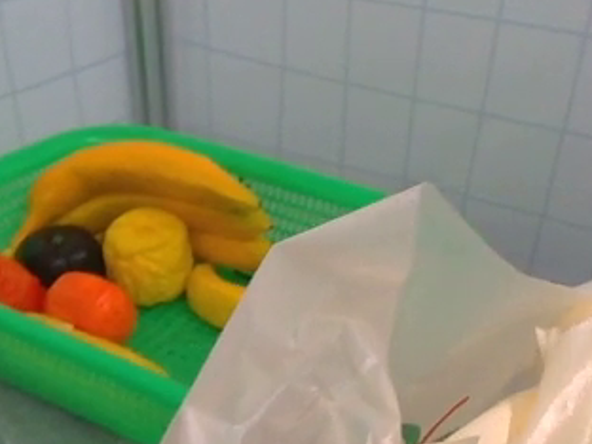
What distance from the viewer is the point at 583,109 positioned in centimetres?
64.8

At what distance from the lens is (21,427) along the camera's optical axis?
0.483m

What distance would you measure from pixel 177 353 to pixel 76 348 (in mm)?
147

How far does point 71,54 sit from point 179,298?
304 mm

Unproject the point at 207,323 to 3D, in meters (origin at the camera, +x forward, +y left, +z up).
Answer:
(0.569, 0.066, -0.077)

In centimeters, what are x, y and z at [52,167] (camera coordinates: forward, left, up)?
(59.6, 18.5, 4.0)

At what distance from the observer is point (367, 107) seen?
0.751m

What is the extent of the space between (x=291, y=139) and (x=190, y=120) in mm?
128

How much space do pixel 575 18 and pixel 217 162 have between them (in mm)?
326

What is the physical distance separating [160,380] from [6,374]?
0.169m

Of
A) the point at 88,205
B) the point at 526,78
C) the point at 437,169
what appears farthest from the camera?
the point at 437,169

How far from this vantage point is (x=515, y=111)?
0.679 m

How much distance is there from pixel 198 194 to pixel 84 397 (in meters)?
0.173

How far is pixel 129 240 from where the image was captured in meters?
0.563

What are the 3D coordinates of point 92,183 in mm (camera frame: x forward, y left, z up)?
(595, 156, 29)

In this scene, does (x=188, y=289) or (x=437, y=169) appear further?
(x=437, y=169)

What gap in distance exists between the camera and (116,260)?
0.562 metres

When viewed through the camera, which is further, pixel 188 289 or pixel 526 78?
pixel 526 78

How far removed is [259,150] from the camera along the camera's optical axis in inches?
33.02

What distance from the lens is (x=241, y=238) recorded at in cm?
57.9

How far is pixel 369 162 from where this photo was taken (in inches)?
30.56

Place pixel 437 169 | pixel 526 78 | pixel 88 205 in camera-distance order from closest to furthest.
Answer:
1. pixel 88 205
2. pixel 526 78
3. pixel 437 169

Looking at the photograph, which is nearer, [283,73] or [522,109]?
[522,109]
